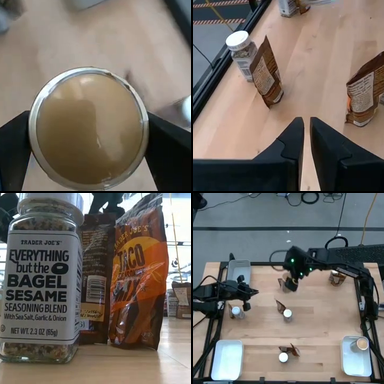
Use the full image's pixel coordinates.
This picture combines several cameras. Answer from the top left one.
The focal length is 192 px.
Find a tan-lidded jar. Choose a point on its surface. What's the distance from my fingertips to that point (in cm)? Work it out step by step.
Where the fingertips would meet: pixel (88, 117), depth ≈ 10.9 cm
Tan-lidded jar: pixel (86, 125), depth ≈ 8.7 cm
Forward = object depth − fingertip depth = 8.7 − 10.9 = -2.2 cm
Right of the fingertips ≈ -0.3 cm
Down from the fingertips ≈ 0.0 cm
Straight-line distance = √(forward² + right² + down²) = √((-2.2)² + (-0.3)² + 0.0²) = 2.2 cm
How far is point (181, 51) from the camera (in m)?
0.390
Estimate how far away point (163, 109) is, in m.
0.349
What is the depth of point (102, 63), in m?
0.403
